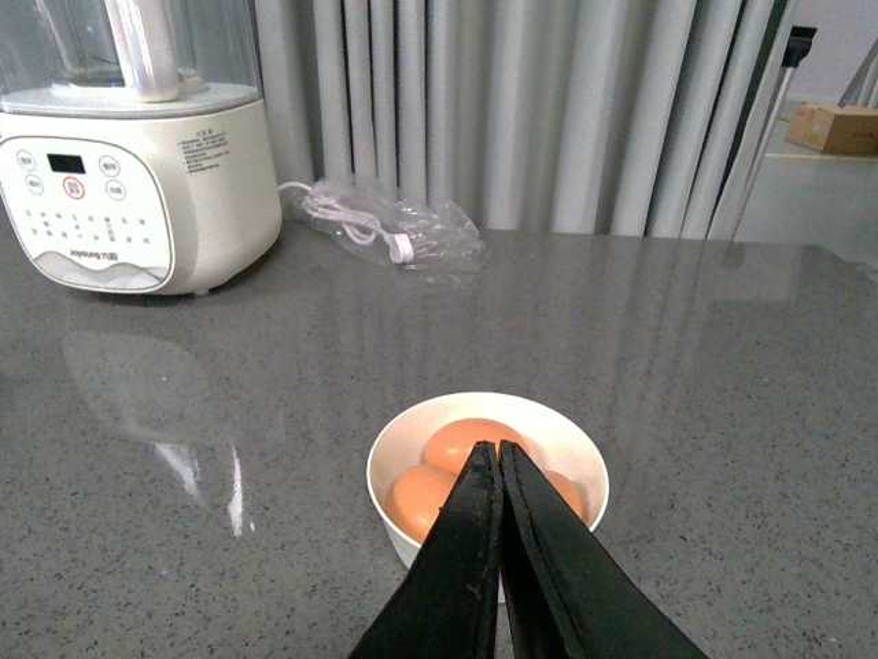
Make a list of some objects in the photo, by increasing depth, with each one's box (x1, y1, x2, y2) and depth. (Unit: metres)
- brown egg: [385, 464, 455, 544]; 0.259 m
- white bowl: [366, 393, 609, 567]; 0.304 m
- white kitchen appliance: [0, 0, 281, 294]; 0.422 m
- white power cord: [278, 181, 414, 264]; 0.644 m
- clear plastic bag: [280, 178, 488, 272]; 0.646 m

